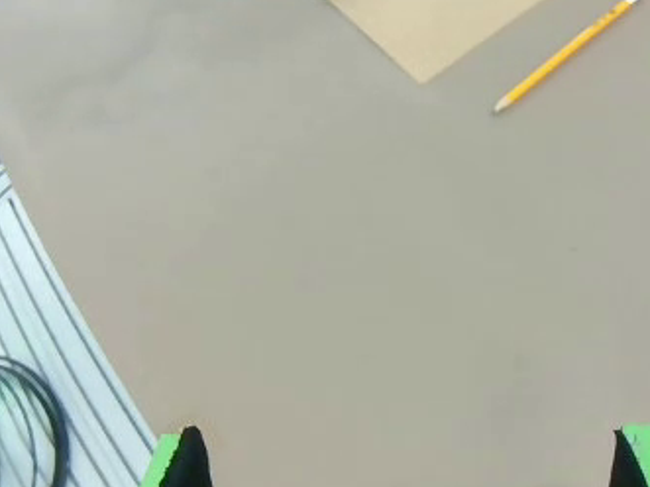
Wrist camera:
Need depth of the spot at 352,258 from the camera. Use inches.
~20.7 in
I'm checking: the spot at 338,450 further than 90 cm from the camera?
Nope
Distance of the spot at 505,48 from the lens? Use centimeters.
~56.9 cm
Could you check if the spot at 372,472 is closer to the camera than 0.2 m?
Nope
